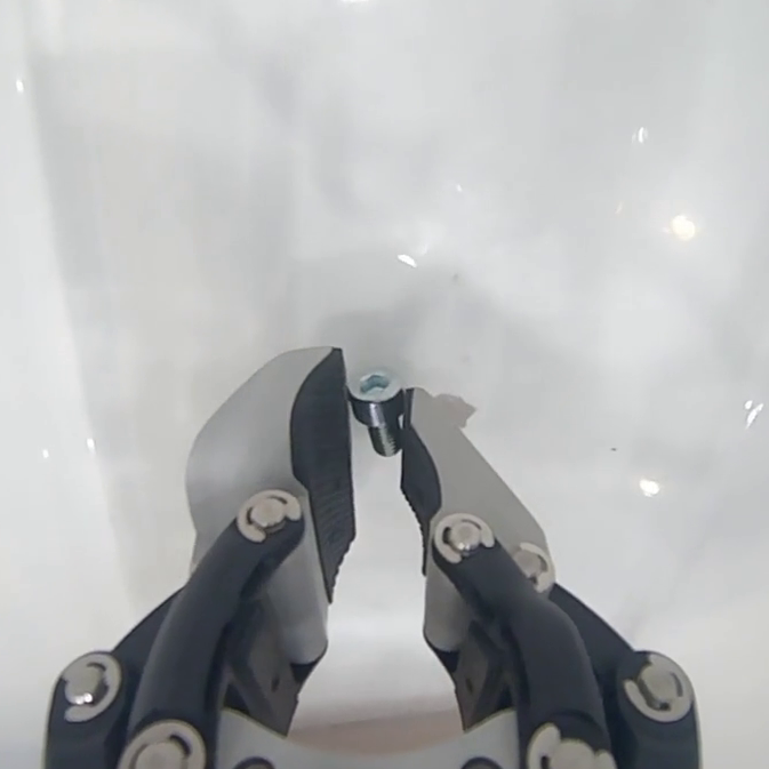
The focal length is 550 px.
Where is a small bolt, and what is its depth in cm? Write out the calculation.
Position in the image: (376, 414)
Edges: (375, 371), (381, 454)
Apparent span = √((381 − 375)² + (454 − 371)²) = 83 px
Physical span ≈ 2.0 cm
Distance = focal length × physical span ÷ apparent span = 550 × 2.0 ÷ 83 = 13.3 cm
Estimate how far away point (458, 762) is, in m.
0.062
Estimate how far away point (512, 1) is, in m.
0.097
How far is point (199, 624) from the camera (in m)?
0.076
